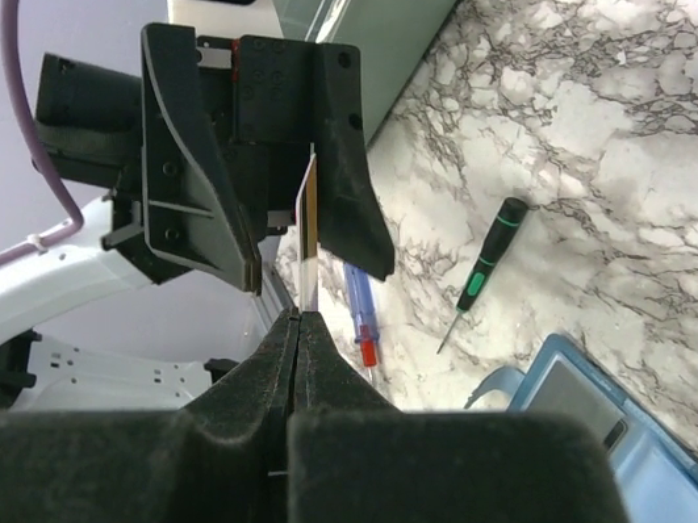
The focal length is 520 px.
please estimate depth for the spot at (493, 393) approximately 38.0 centimeters
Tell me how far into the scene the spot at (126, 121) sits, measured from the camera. approximately 28.9 centimeters
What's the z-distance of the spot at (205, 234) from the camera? approximately 20.9 centimeters
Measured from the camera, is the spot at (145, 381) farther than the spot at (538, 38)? yes
